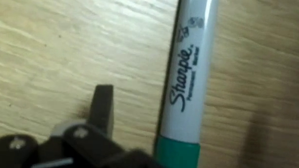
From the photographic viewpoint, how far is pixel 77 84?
0.188m

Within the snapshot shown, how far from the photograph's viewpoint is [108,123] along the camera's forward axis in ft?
0.426

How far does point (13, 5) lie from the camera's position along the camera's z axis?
18.1 cm

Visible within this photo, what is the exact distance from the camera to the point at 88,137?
0.113 meters

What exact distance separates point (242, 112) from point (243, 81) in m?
0.017

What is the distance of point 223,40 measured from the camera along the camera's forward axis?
0.655ft

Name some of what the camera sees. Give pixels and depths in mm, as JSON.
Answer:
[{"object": "marker", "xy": [190, 60], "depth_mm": 180}]

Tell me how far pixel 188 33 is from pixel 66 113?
7.6 cm

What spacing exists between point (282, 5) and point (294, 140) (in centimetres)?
7.7

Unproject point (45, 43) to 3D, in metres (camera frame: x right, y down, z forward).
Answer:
(-0.054, -0.021, 0.184)

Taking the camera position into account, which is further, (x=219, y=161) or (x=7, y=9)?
(x=219, y=161)

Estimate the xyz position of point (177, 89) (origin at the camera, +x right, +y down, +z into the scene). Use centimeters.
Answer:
(1.4, 0.2, 18.2)

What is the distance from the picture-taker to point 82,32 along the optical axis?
0.613ft

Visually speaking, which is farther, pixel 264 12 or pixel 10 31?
pixel 264 12

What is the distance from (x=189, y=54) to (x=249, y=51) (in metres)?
0.042

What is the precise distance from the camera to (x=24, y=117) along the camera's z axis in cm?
18.4

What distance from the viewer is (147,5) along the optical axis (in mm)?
191
